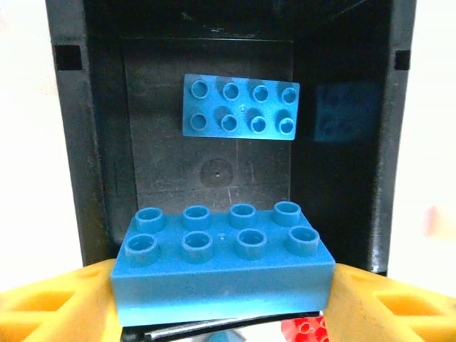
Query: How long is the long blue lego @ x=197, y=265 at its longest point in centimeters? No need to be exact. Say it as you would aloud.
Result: Six centimetres
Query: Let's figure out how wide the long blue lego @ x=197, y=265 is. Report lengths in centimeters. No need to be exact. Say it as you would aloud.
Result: Three centimetres
